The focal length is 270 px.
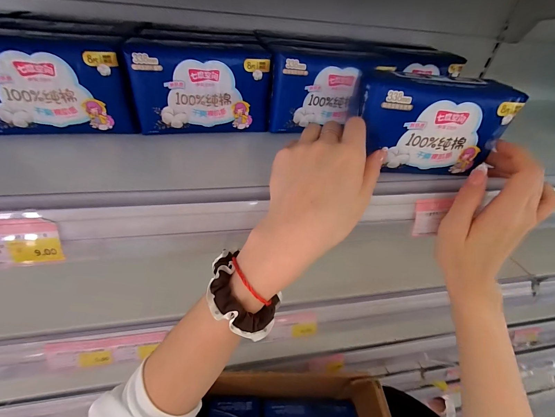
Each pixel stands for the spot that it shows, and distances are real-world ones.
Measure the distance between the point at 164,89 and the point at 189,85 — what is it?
0.024m

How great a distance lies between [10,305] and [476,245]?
0.587 meters

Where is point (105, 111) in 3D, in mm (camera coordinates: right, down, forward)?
(-176, -99, 272)

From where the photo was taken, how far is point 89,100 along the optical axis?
262mm

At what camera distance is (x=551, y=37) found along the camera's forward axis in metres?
0.606

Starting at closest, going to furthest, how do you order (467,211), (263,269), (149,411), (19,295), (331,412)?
1. (263,269)
2. (149,411)
3. (467,211)
4. (19,295)
5. (331,412)

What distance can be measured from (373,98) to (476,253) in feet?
0.541

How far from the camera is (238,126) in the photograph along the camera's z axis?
30.9cm

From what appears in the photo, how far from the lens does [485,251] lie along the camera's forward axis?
0.763 ft

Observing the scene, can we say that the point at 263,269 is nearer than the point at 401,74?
Yes

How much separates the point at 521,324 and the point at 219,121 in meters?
0.774

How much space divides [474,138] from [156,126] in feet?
1.036

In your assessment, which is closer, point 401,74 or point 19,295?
point 401,74

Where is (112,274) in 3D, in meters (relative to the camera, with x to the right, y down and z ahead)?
(-0.309, 0.123, 0.496)

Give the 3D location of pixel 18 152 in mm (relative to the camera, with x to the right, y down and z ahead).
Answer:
(-285, -61, 292)

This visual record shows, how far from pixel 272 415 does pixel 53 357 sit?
34.0 centimetres

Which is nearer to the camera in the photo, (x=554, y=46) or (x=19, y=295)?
(x=19, y=295)

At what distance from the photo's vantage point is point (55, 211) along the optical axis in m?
0.193

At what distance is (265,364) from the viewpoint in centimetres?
50.0

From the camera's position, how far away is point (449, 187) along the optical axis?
263 mm

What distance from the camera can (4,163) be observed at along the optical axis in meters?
0.295

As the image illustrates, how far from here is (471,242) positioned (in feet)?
0.766

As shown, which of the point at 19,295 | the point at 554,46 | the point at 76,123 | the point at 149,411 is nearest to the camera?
the point at 149,411
